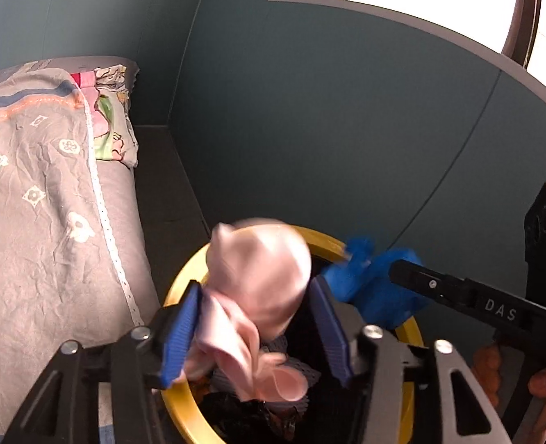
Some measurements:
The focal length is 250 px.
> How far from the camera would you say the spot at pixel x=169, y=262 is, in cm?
approximately 82.1 centimeters
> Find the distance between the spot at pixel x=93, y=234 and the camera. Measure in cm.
approximately 24.3 centimeters
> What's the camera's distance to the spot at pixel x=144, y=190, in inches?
approximately 40.6 inches
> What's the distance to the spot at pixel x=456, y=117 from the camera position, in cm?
approximately 26.1 centimeters
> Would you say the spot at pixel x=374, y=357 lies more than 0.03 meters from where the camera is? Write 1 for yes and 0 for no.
1
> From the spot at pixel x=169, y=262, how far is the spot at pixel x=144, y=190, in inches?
approximately 16.5 inches
